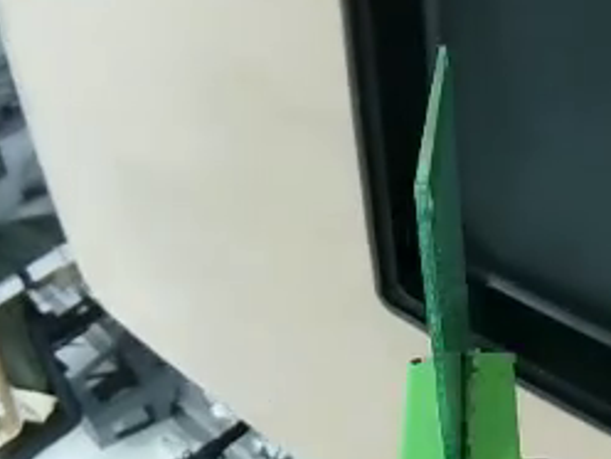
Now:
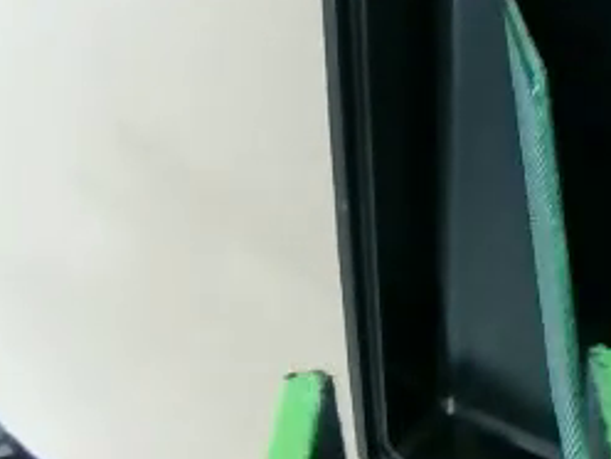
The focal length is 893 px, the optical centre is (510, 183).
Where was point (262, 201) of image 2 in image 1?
[314, 110]
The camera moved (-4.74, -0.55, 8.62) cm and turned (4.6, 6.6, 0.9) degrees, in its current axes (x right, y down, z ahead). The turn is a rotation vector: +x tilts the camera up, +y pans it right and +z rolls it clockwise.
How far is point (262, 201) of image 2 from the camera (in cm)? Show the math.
Match in image 1: (314, 110)
Lens distortion: too large to triangulate
Depth by eye: about 27.7 cm
